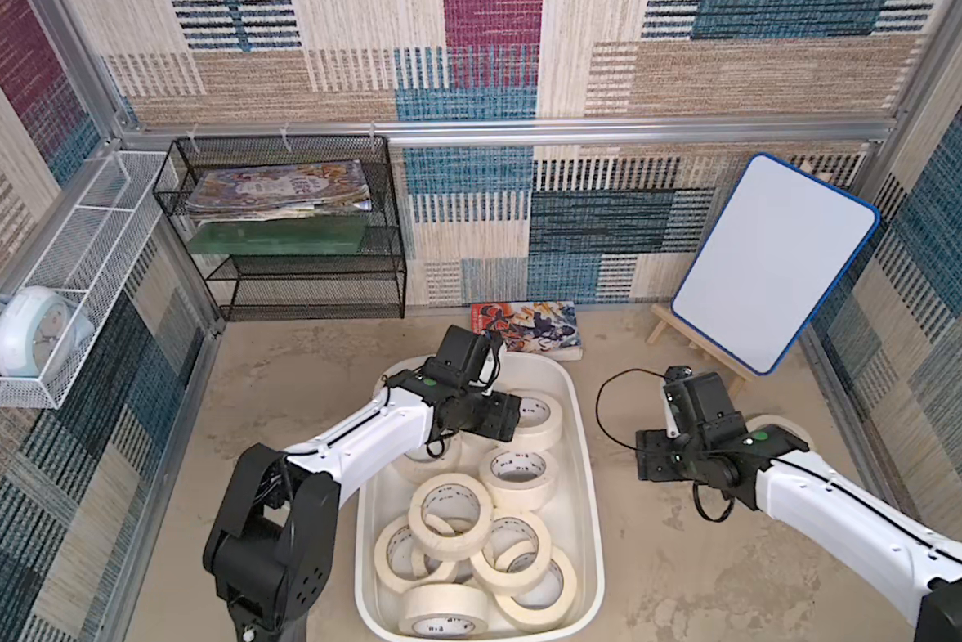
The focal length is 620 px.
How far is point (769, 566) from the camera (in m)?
0.905
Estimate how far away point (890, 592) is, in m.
0.484
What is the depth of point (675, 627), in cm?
84.9
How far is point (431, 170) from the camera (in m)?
1.048
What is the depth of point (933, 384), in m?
0.933
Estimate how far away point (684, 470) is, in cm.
75.3
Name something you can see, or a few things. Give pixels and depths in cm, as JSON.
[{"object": "wooden easel stand", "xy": [665, 318], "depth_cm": 111.6}, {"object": "black wire shelf rack", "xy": [303, 221], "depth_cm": 82.8}, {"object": "green book on shelf", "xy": [324, 233], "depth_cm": 104.1}, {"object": "blue framed whiteboard", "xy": [780, 235], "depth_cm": 87.7}, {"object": "colourful book on shelf", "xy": [323, 186], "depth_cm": 87.8}]
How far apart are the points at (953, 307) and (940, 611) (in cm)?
63.3
